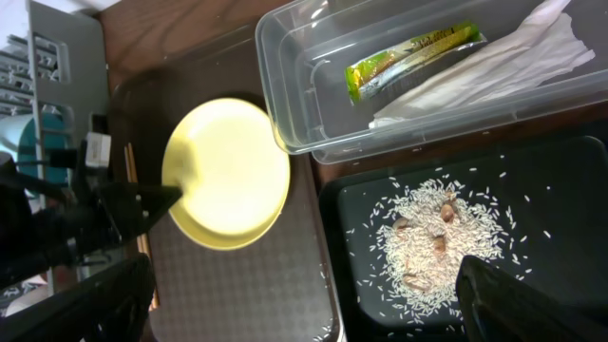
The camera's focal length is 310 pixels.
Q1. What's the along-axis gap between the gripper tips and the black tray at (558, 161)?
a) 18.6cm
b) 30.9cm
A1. a) 18.6cm

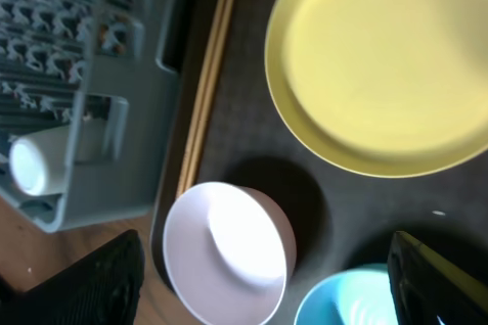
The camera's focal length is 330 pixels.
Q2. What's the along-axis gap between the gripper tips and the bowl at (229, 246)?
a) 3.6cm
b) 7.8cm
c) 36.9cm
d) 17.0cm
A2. d) 17.0cm

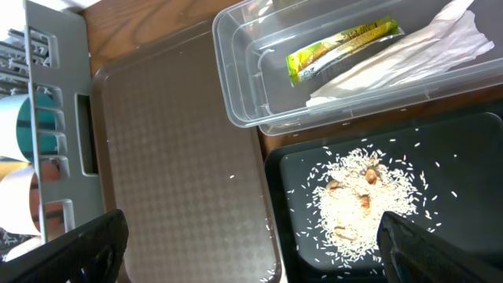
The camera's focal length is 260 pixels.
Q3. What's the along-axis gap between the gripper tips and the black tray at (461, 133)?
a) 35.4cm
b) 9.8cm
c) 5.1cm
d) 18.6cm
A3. d) 18.6cm

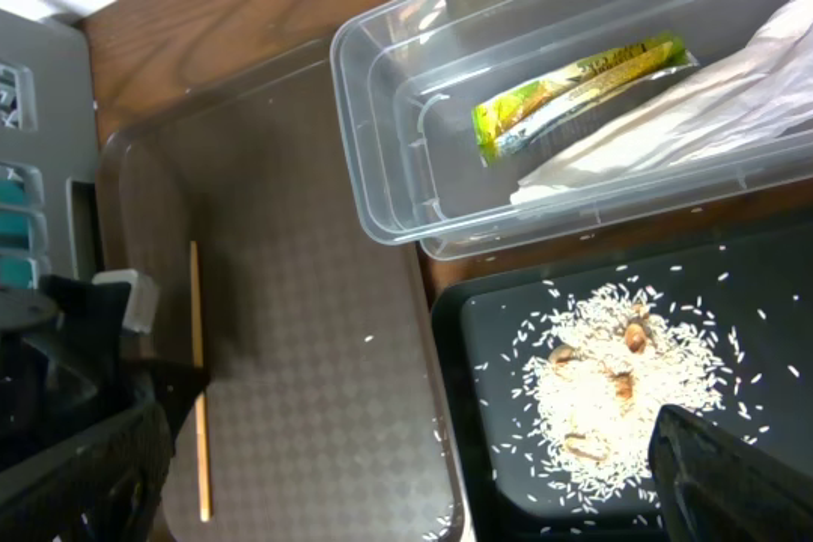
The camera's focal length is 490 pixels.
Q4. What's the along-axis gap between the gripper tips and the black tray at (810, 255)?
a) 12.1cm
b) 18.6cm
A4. b) 18.6cm

